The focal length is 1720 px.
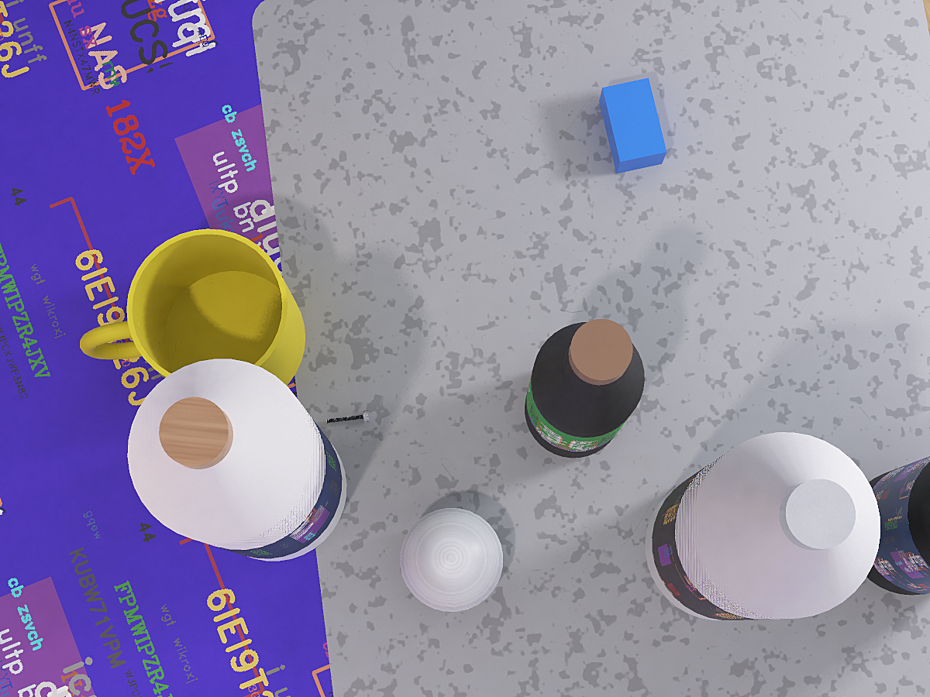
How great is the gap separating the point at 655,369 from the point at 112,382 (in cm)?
33.4

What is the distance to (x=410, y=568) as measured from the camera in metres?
0.99

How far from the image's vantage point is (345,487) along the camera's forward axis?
3.409ft

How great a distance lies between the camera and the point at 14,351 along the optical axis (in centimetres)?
106.4

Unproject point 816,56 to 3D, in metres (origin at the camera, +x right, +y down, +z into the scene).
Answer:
(0.223, -0.186, 1.093)

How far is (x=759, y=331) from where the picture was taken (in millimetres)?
1065

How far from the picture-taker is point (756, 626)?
3.399ft

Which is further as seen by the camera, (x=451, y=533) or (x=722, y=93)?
(x=722, y=93)

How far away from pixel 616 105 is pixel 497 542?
0.28m

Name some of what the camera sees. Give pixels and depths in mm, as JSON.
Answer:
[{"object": "ball", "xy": [451, 559], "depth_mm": 982}, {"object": "block", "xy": [632, 125], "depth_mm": 1057}]

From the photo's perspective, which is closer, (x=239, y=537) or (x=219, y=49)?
(x=239, y=537)

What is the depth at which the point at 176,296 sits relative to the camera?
41.70 inches

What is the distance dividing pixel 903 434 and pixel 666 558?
20.5cm

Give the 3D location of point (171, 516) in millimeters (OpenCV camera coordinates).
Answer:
(-137, 78, 805)

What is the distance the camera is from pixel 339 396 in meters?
1.06

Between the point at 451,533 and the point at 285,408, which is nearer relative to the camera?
the point at 285,408

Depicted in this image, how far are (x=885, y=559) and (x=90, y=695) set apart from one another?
1.552ft

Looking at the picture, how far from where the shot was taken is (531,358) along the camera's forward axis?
3.485ft
